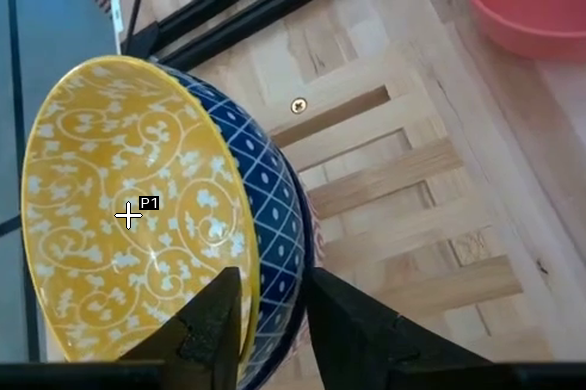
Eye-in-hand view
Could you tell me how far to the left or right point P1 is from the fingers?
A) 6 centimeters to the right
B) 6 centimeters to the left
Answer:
B) 6 centimeters to the left
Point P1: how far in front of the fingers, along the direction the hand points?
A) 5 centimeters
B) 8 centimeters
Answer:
B) 8 centimeters
